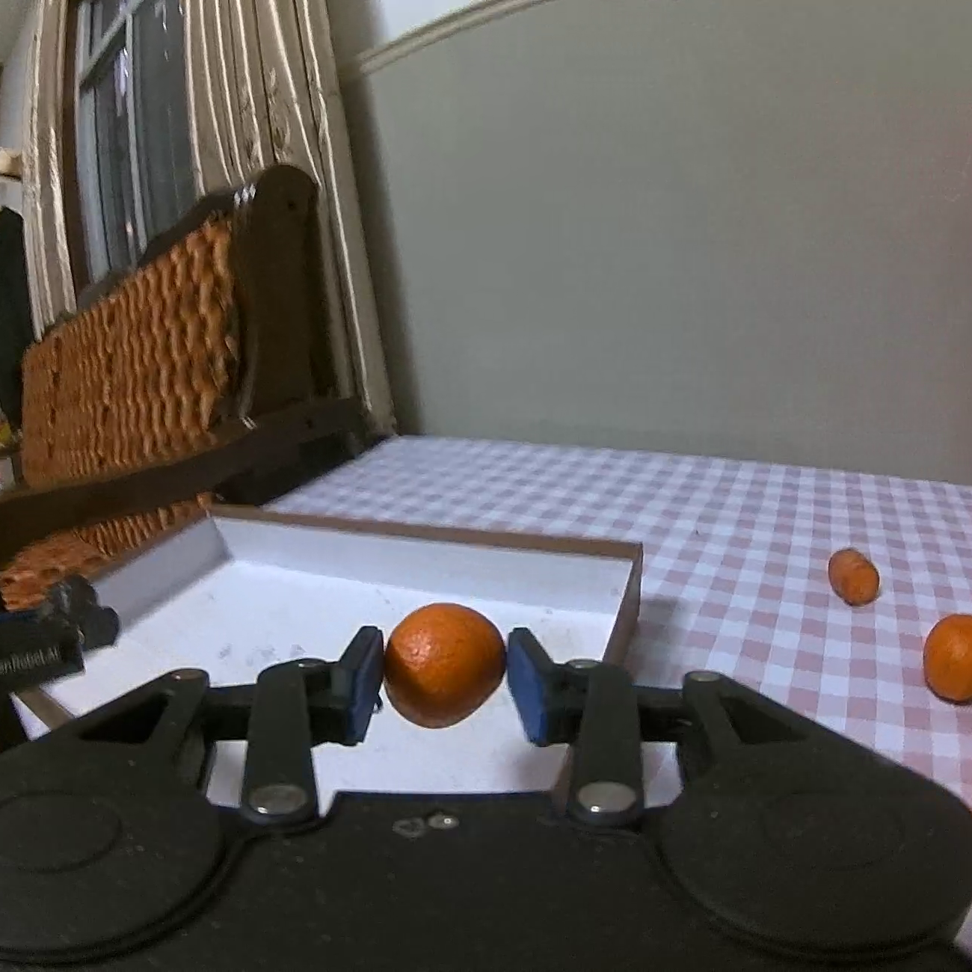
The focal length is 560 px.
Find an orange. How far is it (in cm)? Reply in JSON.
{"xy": [443, 662], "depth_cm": 12.8}
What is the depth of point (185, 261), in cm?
68.7
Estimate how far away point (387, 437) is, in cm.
75.4
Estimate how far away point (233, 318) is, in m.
0.635
